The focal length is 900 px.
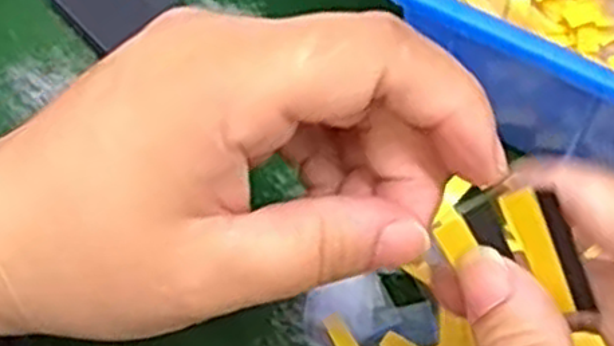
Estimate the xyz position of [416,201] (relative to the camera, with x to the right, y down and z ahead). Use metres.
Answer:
(0.025, 0.007, 0.208)

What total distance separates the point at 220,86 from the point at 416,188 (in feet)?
0.184

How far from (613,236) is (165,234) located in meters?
0.089

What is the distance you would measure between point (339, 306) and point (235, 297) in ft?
0.366

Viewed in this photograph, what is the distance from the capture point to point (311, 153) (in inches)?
9.02

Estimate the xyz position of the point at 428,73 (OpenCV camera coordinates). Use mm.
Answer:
(23, -19, 181)

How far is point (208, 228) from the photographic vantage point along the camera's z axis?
7.30 inches

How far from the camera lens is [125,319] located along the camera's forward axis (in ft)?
0.627

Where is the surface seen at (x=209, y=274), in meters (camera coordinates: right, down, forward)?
(-0.020, 0.021, 0.183)

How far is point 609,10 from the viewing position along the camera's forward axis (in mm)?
319

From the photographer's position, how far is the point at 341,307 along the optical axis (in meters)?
0.297

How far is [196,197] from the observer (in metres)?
0.184

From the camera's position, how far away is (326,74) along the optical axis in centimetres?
17.7

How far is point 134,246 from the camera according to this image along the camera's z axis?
181 mm

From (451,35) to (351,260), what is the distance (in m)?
0.114

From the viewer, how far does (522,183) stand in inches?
7.88
